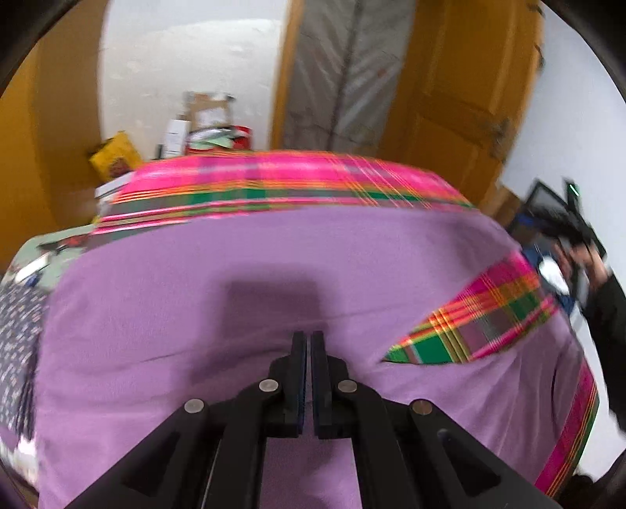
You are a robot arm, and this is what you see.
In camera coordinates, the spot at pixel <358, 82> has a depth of 1175mm.
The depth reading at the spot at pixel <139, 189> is 296mm.
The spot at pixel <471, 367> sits 172mm from the camera.
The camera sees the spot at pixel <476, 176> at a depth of 757mm.
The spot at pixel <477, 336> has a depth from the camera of 210mm.
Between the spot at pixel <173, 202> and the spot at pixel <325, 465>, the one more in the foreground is the spot at pixel <325, 465>.
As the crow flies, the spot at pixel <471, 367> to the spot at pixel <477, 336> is 54mm.
